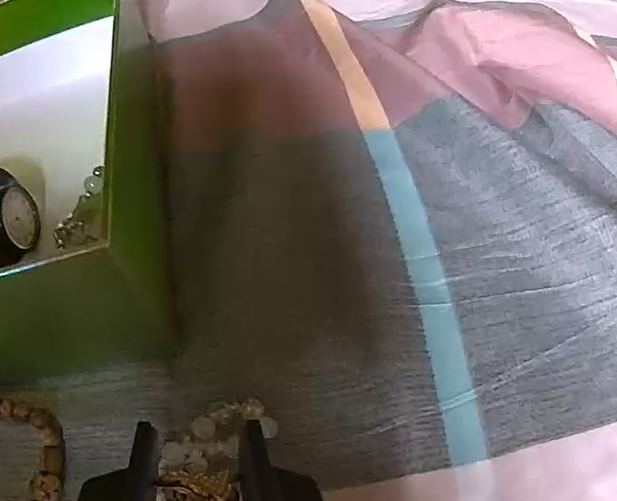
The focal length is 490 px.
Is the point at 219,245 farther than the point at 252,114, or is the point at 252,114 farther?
the point at 252,114

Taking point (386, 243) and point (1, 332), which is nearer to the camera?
point (1, 332)

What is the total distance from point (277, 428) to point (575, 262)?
13.8cm

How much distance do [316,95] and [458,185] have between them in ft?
0.285

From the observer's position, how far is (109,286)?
0.403 ft

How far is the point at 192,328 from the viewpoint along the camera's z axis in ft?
0.578

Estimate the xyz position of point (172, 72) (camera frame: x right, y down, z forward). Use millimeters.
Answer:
(-75, -107, 267)

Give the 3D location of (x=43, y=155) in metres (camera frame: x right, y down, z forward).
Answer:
(-0.141, -0.056, 0.233)

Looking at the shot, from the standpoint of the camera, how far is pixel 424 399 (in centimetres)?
16.0

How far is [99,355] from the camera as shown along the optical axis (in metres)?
0.156

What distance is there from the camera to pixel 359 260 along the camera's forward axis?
19.1 cm

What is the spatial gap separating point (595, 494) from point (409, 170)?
155 mm

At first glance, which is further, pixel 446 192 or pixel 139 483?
pixel 446 192

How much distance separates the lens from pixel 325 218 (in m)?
0.203

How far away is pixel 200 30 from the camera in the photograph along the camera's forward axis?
0.294m

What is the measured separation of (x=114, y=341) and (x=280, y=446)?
6.6cm

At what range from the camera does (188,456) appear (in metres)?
0.149

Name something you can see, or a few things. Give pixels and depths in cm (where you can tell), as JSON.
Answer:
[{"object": "bed", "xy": [484, 241], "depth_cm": 19.6}, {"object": "gold chain", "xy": [198, 495]}]
